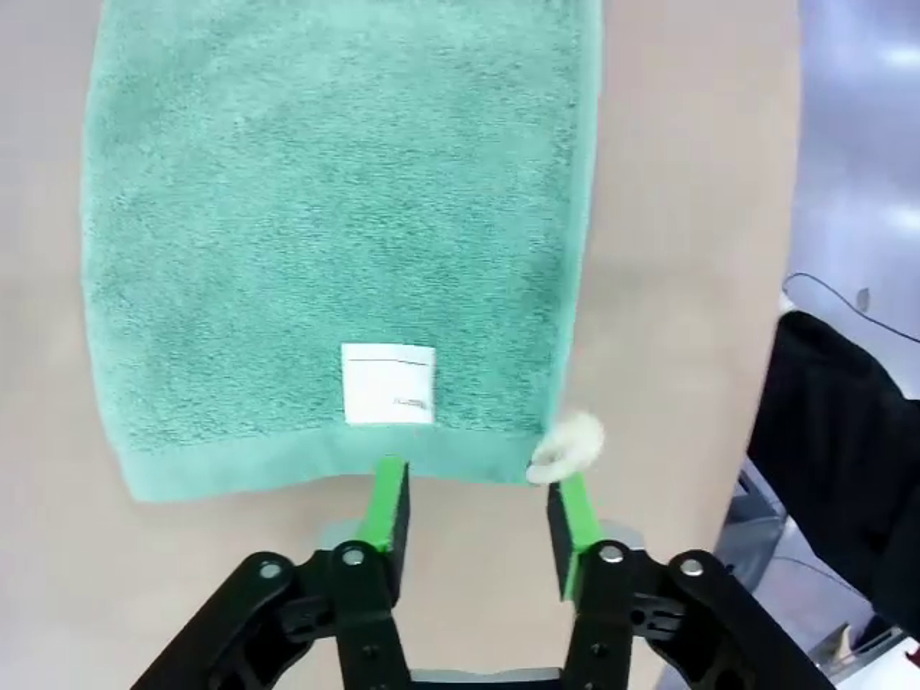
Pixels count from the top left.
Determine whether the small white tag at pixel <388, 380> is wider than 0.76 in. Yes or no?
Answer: Yes.
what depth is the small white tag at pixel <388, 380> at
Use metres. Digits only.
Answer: 0.184
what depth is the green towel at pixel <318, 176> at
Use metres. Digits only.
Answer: 0.161
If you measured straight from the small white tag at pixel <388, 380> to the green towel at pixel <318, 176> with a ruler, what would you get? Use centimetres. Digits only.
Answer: 7.5
